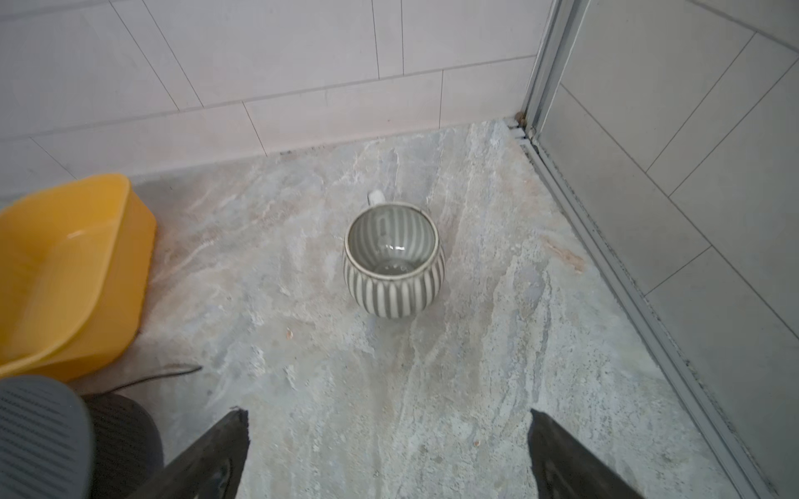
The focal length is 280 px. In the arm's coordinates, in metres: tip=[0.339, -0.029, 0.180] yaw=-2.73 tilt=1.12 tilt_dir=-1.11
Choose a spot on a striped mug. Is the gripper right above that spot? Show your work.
Striped mug: pixel (393, 297)
Going straight down, the gripper lands at: (401, 468)
Error right in the image ≈ 0.000 m
Error up in the image ≈ 0.109 m
Image right, in the arm's axes = (cos(yaw), sin(yaw)) = (cos(-2.73), sin(-2.73)) = (-0.916, -0.400)
Image up, in the arm's axes = (-sin(yaw), cos(yaw)) = (0.400, -0.916)
Move = error right × image right + error up × image up = 0.000 × (-0.916, -0.400) + 0.109 × (0.400, -0.916) = (0.044, -0.100) m
New position = tip + move = (0.339, -0.029) + (0.044, -0.100) = (0.383, -0.129) m
Length of the move = √(0.044² + (-0.100)²) = 0.109 m
Lined up (within 0.02 m)? 0.109 ≥ 0.02, so no
